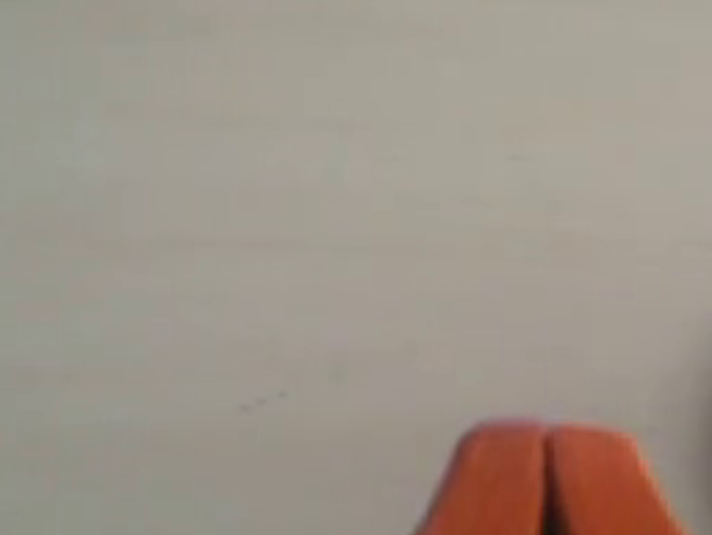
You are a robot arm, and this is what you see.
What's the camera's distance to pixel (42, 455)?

Estimated at 36.6 cm.

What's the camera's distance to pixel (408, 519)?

Estimated at 35.1 cm.

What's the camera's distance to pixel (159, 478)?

Estimated at 36.1 cm.

